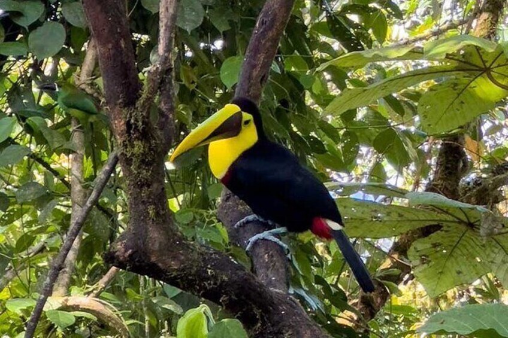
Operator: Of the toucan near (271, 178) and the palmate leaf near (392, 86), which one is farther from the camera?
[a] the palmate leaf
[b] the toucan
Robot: b
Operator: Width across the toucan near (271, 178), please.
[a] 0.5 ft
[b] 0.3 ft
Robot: a
